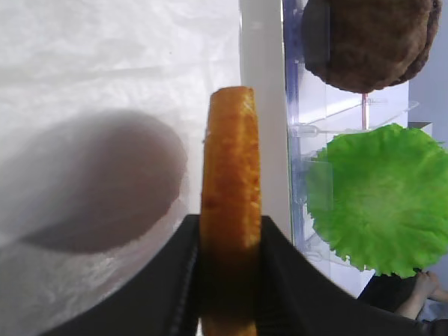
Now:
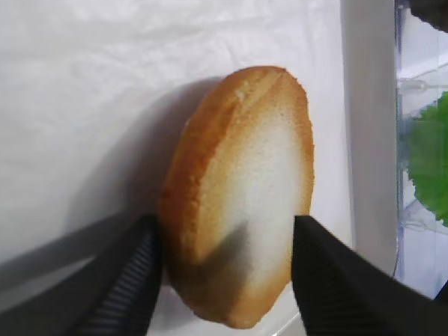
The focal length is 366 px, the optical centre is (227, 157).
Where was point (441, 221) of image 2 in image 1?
[334, 251]
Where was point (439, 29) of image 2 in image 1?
[326, 83]
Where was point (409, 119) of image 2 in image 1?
[306, 159]
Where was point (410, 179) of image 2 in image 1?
[308, 212]
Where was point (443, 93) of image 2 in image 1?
[334, 137]
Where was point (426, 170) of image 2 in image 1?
[321, 205]
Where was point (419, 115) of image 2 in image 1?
[316, 155]
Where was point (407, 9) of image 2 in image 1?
[303, 64]
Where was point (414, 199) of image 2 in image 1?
[312, 232]
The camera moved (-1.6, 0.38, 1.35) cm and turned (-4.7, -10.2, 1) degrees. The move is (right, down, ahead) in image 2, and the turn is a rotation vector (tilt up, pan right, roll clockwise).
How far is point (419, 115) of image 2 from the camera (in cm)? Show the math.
Same point in image 1: (316, 155)
Lens distortion: small
With the camera's turn undone = (316, 155) rotated by (4.7, 10.2, -1) degrees = (389, 121)
Disparity in x = 389 − 419 = -30 px
Pixels from centre = 389 − 227 = 162 px
Depth = (focal length × move right − pixels from centre × move ahead) / disparity = (366 × (-1.6) − 162 × 1.35) / (-30) = (-585.6 − 218.7) / (-30) = -804.3 / (-30) = 26.8 cm
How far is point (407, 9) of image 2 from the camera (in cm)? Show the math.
Same point in image 1: (303, 64)
Lens distortion: small
With the camera's turn undone = (303, 64) rotated by (4.7, 10.2, -1) degrees = (375, 23)
Disparity in x = 375 − 407 = -32 px
Pixels from centre = 375 − 227 = 148 px
Depth = (focal length × move right − pixels from centre × move ahead) / disparity = (366 × (-1.6) − 148 × 1.35) / (-32) = (-585.6 − 199.8) / (-32) = -785.4 / (-32) = 24.5 cm
